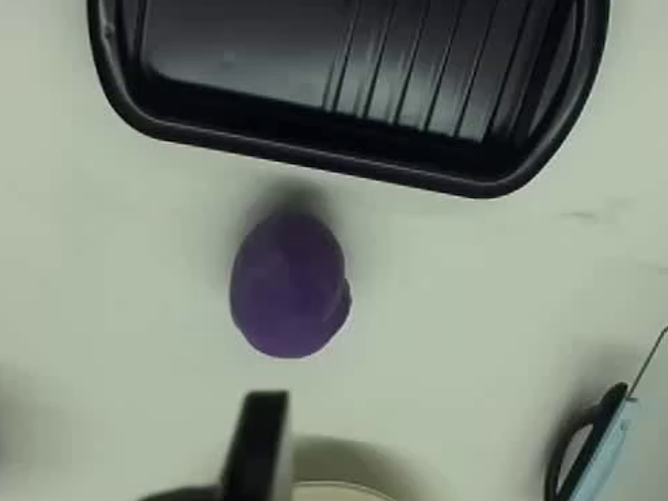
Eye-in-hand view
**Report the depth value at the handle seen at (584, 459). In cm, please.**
62.0 centimeters

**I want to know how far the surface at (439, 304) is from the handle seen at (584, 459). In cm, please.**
13.6 centimeters

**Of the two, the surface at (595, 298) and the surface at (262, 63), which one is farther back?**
the surface at (595, 298)

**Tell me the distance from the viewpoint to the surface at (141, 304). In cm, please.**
60.8 centimeters

